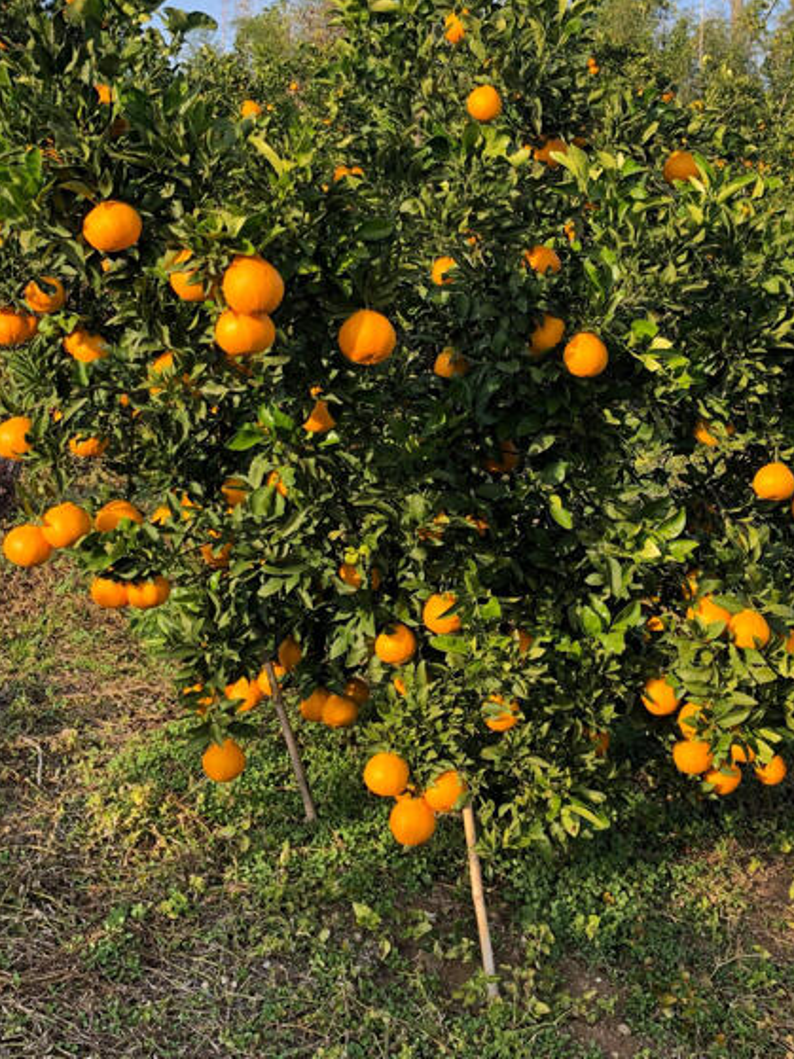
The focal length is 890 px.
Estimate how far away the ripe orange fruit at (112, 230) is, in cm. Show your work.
Edge pixels: (82, 227), (142, 227)
Physical size ≈ 10.8 cm
Apparent size = 142 - 82 = 60 px
Distance from the camera = focal length × physical size / apparent size = 890 × 10.8 / 60 = 160.2 cm
